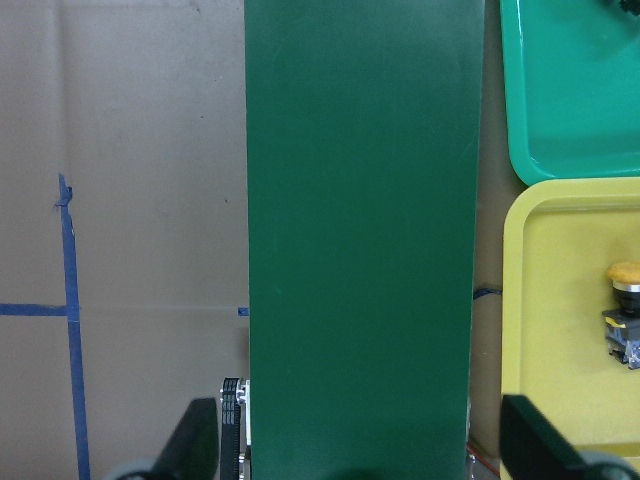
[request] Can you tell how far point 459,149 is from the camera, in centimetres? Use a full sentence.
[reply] Measured from the camera, point 459,149 is 29.4 cm away.
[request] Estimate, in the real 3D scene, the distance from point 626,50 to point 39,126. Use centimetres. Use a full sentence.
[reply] The real-world distance between point 626,50 and point 39,126 is approximately 46.2 cm.
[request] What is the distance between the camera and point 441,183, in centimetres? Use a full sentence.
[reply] The distance between the lens and point 441,183 is 29.7 cm.
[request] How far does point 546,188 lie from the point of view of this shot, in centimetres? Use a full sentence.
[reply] In camera coordinates, point 546,188 has a depth of 33.5 cm.
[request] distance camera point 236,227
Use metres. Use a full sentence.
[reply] From the lens, point 236,227 is about 0.375 m away.
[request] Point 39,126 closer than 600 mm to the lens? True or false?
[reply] True
